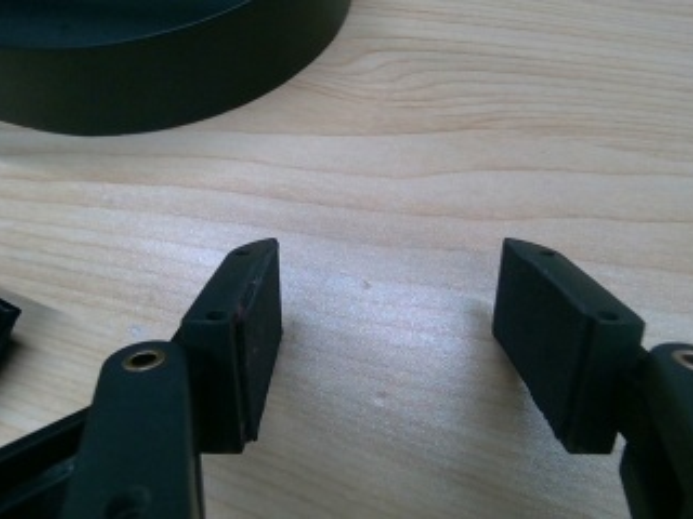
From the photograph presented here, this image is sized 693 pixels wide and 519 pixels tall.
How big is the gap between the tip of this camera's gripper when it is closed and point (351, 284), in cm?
0.9

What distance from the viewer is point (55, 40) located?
0.161 m

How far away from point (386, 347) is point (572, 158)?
79mm

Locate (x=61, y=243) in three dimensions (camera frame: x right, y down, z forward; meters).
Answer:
(-0.075, -0.004, 0.123)

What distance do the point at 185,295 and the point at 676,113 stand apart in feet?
0.503

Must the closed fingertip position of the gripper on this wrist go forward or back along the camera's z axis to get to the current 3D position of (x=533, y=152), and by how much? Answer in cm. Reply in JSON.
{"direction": "forward", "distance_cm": 2.4}

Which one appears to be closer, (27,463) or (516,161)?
(27,463)

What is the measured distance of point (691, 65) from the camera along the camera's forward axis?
6.02 inches

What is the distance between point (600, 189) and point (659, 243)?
0.067 ft

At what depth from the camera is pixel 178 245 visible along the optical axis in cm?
12.2

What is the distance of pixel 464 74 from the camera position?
15.2 cm

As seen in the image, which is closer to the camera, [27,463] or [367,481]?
[27,463]

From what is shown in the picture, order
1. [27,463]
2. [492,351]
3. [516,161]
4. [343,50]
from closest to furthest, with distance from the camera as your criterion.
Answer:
1. [27,463]
2. [492,351]
3. [516,161]
4. [343,50]

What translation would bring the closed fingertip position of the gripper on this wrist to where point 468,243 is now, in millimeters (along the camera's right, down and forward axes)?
(22, -11, 9)

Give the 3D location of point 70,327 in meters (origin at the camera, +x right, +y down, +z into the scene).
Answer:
(-0.065, 0.016, 0.112)

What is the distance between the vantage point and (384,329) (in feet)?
0.362

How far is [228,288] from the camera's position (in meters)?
0.077

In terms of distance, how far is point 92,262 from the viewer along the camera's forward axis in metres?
0.120

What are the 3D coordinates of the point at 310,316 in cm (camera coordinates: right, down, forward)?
(-0.8, 1.4, 11.2)

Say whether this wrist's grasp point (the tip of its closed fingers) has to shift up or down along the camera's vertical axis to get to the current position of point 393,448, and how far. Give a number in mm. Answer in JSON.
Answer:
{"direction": "down", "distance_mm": 33}

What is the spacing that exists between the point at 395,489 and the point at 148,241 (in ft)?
0.278

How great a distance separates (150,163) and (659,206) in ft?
0.467

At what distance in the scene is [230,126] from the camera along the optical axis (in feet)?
0.466

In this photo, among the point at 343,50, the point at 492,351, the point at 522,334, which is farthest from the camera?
the point at 343,50

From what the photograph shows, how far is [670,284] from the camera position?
0.378 ft

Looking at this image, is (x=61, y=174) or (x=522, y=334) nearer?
(x=522, y=334)

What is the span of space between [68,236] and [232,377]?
0.273 feet
